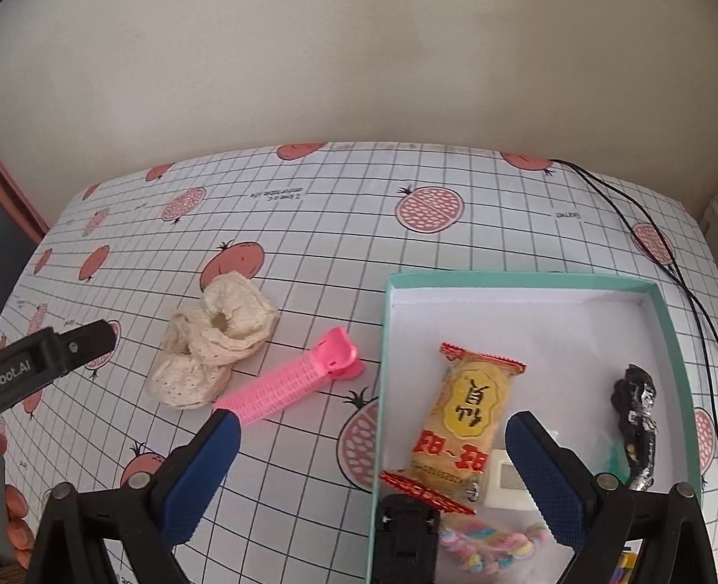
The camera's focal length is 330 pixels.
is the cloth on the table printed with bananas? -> No, red pomegranate-like fruit on a grid.
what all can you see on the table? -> A cream scrunchie, a pink ridged clip, some black cables and a box holding a snack packet, a black crinkly item and a few other small things.
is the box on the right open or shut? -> It's open, with the things inside showing.
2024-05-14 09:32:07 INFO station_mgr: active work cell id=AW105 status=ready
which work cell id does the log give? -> AW105
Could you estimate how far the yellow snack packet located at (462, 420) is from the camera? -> 159 millimetres
